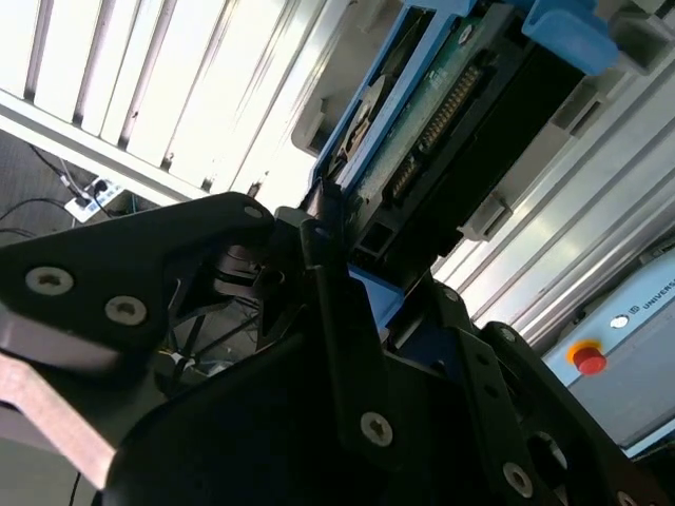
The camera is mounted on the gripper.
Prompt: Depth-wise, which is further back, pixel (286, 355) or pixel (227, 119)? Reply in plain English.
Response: Pixel (227, 119).

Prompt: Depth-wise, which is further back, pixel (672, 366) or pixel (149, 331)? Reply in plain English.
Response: Pixel (672, 366).

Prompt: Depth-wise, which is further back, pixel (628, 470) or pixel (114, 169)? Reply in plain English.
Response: Pixel (114, 169).

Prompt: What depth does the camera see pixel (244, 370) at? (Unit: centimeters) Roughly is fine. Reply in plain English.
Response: Roughly 7 cm.

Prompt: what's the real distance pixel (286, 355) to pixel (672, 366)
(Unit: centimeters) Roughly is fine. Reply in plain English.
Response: 55 cm or so.

